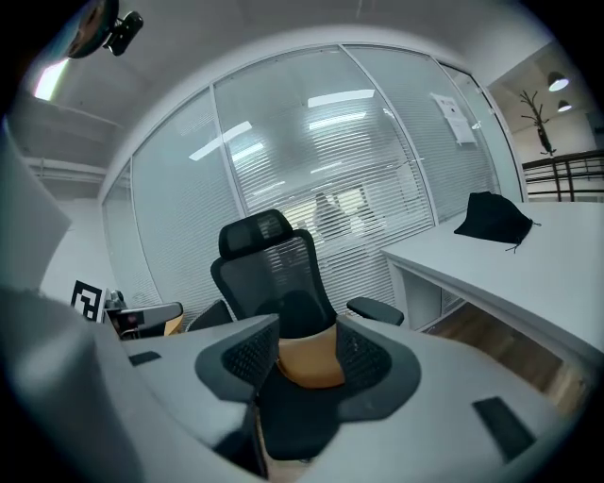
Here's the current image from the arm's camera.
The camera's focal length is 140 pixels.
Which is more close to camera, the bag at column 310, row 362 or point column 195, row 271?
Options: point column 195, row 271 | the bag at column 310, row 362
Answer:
the bag at column 310, row 362
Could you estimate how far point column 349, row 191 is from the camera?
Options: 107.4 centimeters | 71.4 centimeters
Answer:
71.4 centimeters
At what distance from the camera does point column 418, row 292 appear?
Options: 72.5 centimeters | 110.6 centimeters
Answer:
72.5 centimeters
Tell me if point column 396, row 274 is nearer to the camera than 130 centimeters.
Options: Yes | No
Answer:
Yes
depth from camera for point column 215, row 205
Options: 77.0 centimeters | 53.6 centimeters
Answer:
77.0 centimeters
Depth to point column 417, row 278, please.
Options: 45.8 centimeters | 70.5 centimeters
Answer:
70.5 centimeters
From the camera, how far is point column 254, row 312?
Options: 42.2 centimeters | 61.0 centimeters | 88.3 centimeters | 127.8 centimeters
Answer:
61.0 centimeters
